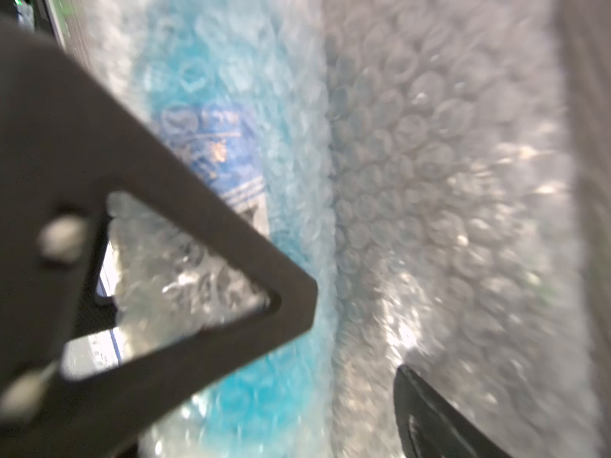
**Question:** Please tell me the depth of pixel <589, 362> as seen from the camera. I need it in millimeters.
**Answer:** Around 76 millimeters

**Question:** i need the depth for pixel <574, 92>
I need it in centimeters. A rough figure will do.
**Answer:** Around 7 centimeters

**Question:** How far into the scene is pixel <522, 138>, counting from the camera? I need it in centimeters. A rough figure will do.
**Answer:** Around 8 centimeters

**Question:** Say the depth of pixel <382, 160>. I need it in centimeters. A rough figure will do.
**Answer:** Around 10 centimeters

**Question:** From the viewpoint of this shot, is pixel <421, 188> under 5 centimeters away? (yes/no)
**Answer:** No

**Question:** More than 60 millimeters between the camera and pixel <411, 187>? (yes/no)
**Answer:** Yes

